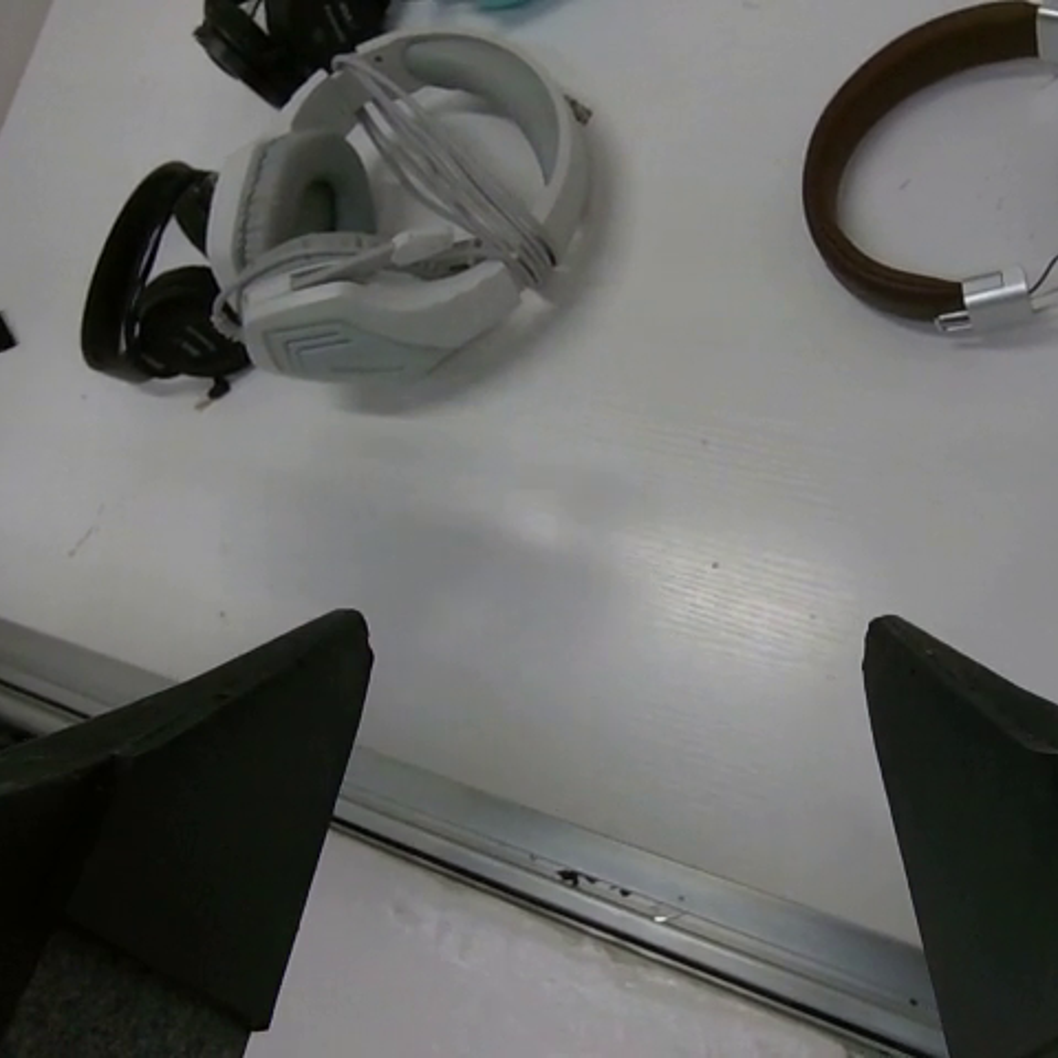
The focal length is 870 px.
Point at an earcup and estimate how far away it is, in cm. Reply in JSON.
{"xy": [173, 336], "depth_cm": 51.5}
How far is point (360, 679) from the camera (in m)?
0.146
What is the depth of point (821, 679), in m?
0.386
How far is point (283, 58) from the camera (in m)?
0.550
